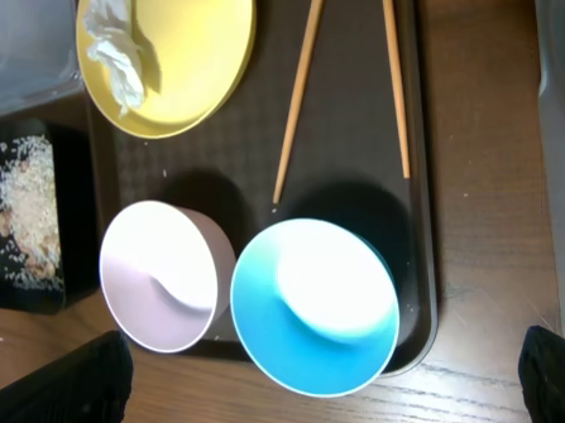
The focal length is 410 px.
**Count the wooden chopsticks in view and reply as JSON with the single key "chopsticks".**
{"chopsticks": 2}

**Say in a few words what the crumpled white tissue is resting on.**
The yellow plate

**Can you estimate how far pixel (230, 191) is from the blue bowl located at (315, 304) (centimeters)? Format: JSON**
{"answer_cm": 11.5}

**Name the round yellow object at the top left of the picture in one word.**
Plate

